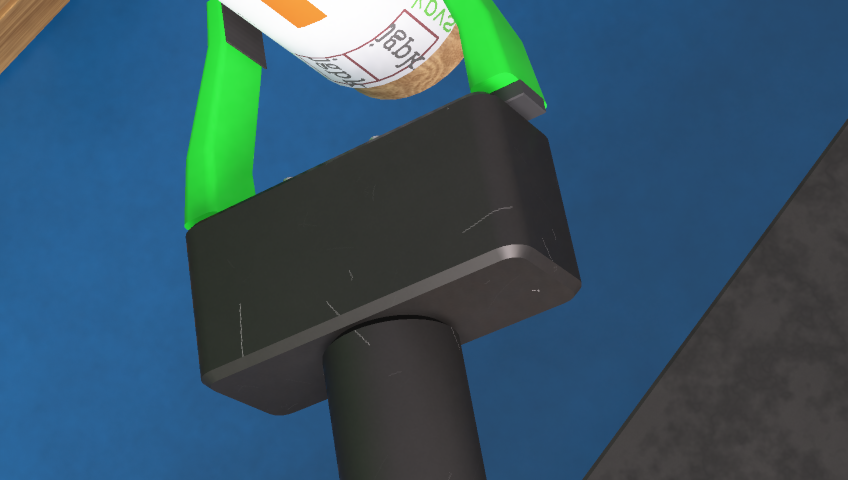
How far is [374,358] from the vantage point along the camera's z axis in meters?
0.491

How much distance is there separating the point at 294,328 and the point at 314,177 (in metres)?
0.050

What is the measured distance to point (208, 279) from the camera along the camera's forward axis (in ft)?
1.750

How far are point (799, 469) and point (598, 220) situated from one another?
28.87 inches

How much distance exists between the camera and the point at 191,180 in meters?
0.566

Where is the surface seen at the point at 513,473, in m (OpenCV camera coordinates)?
(0.080, 0.208, 1.463)

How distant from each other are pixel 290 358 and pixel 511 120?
102 millimetres

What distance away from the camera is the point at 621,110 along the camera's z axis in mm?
1568

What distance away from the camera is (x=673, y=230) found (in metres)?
1.530

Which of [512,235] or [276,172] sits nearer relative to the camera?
[512,235]

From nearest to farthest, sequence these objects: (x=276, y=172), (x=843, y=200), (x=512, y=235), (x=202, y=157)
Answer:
(x=512, y=235) → (x=202, y=157) → (x=843, y=200) → (x=276, y=172)

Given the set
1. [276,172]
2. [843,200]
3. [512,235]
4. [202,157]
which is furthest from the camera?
[276,172]

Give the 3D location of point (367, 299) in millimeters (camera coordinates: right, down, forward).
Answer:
(-17, 18, 497)

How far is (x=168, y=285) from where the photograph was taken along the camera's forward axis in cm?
152.4

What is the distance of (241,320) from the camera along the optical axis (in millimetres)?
520

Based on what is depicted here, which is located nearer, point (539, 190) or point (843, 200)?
point (539, 190)

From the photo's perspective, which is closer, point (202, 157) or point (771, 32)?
point (202, 157)

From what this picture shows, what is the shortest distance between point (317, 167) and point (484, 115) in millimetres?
61

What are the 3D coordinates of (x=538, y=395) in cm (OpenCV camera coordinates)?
(10.4, 14.1, 148.4)

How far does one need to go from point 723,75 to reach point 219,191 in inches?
42.73

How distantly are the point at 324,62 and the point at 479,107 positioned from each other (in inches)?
4.41

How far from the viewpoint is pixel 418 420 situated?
48.1 centimetres

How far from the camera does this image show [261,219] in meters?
0.530
